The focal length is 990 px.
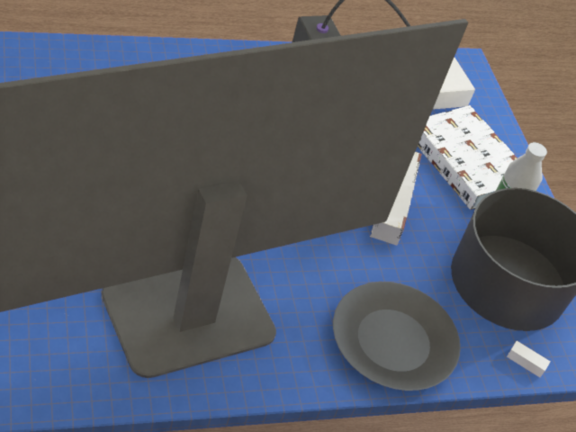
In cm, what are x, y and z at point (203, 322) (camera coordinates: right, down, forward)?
(-11.9, 15.1, 140.5)

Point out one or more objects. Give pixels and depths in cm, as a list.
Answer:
- monitor (205, 177): 120.6 cm
- plate (396, 336): 147.6 cm

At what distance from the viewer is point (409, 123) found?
1307mm

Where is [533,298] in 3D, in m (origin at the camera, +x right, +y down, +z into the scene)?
(0.364, 0.122, 1.473)

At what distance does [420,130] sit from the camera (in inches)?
52.37

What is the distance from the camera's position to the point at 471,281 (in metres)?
1.52

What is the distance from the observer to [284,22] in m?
3.10

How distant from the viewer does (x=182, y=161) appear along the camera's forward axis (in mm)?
1164

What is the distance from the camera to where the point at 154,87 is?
1.05 m

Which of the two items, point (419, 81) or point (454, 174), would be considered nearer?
point (419, 81)

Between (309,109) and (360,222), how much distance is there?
0.29m

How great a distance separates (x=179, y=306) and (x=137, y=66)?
0.45 m

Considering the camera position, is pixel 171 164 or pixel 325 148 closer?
pixel 171 164

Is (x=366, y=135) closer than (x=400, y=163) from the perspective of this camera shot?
Yes

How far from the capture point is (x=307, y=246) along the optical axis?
1.56m

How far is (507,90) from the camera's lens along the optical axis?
10.138 ft

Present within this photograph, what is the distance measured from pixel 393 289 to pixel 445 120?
1.346 feet

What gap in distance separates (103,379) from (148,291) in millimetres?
156
